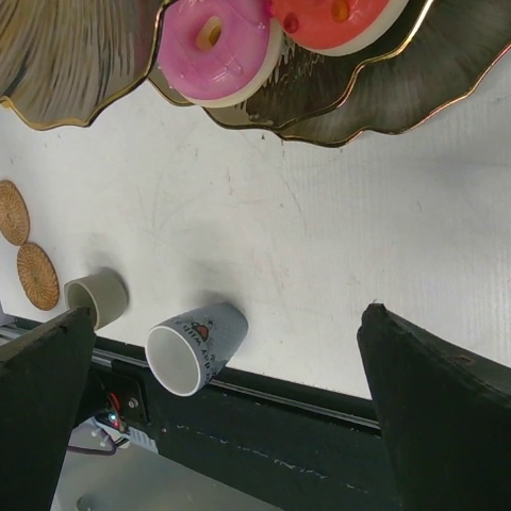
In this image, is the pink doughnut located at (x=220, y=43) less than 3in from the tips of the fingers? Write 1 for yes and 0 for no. 0
